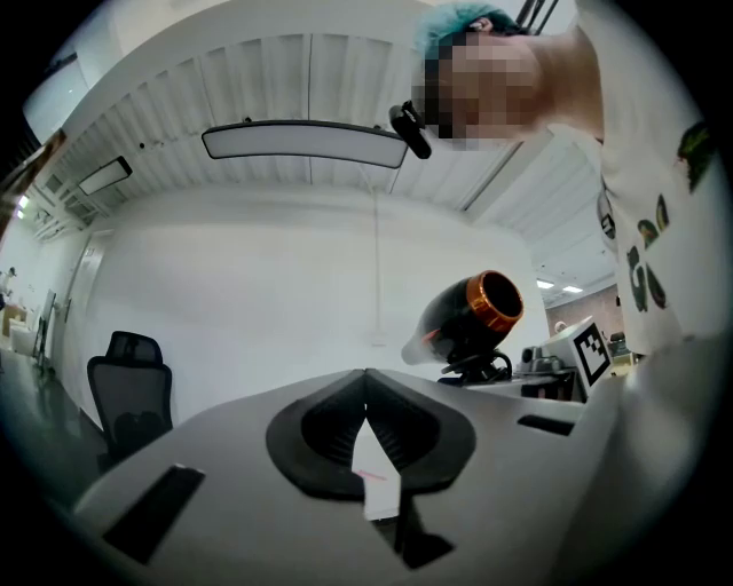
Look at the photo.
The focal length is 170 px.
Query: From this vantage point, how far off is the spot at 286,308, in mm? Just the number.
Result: 1000
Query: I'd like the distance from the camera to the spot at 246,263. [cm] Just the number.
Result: 104.5
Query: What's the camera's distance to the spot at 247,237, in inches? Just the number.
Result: 43.7
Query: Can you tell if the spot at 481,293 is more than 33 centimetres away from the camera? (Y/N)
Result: N
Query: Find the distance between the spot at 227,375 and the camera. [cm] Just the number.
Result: 79.7
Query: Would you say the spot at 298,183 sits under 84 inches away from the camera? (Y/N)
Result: Y
